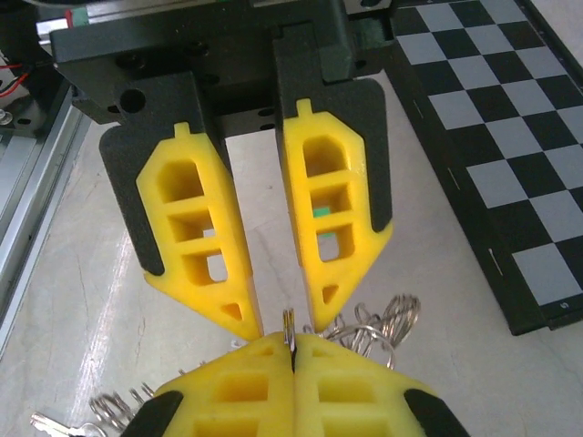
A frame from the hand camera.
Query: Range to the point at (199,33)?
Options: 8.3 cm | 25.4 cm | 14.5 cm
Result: 8.3 cm
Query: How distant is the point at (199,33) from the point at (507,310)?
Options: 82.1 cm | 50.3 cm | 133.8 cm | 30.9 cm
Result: 30.9 cm
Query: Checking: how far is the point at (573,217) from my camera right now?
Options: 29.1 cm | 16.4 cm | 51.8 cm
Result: 29.1 cm
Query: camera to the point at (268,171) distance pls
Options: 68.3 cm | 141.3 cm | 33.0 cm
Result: 33.0 cm
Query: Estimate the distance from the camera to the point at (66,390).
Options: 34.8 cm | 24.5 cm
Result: 24.5 cm
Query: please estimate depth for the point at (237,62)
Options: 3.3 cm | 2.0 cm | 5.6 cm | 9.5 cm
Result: 9.5 cm
